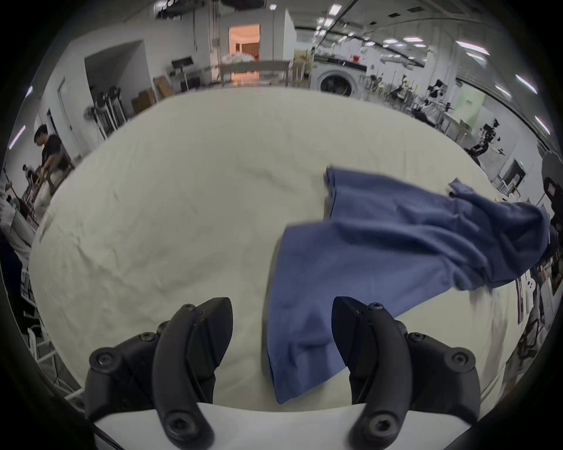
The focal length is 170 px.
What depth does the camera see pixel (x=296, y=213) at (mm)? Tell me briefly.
The range from the camera to pixel (x=296, y=213) is 183 mm.
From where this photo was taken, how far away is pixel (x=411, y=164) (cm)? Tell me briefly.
Pixel (x=411, y=164) sits 27.3 cm from the camera.
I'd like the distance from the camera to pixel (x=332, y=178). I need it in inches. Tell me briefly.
The camera sees pixel (x=332, y=178) at a depth of 8.3 in.
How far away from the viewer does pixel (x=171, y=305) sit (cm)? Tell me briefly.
Relative to the camera, pixel (x=171, y=305) sits at a depth of 12.0 cm.
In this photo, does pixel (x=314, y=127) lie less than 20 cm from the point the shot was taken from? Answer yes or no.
No
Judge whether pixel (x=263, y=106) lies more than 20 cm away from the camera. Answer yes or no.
Yes
